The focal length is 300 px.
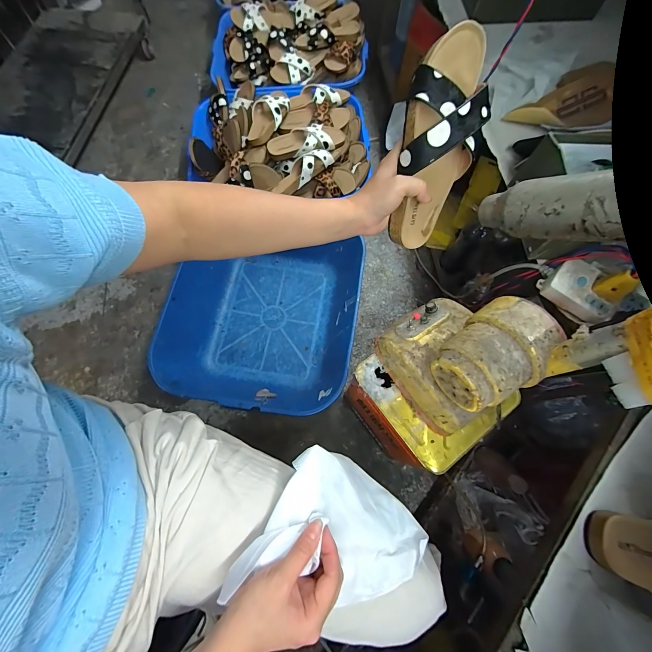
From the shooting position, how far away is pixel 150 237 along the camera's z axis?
30.1cm

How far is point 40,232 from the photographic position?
0.599 feet

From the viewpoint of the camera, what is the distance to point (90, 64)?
1.259 meters

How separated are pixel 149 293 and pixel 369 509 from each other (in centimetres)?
99.4

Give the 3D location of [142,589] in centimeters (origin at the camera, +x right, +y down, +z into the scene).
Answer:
(-19.0, 27.3, 31.2)

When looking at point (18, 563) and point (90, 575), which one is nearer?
point (18, 563)

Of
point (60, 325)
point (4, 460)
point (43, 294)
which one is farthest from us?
point (60, 325)

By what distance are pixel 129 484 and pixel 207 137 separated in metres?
1.227

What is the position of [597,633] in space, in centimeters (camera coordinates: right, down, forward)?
(31.8, 35.9, 35.1)

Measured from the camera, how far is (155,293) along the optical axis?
1029 mm

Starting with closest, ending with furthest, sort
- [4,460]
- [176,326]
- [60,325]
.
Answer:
1. [4,460]
2. [176,326]
3. [60,325]

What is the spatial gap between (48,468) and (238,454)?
0.236 metres

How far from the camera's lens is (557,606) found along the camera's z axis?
36.3 cm

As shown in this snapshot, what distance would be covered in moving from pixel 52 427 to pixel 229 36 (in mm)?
1630

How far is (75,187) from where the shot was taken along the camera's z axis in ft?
0.695

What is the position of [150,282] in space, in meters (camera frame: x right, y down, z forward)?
(-0.613, -0.151, 1.050)

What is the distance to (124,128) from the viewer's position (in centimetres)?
130.7

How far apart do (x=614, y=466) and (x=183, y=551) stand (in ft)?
1.870

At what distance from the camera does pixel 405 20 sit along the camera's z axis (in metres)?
1.091

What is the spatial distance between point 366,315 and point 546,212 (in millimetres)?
745

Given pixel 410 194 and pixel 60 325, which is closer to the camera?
pixel 410 194

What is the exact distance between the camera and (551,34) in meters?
0.720

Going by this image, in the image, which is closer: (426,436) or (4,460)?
(4,460)
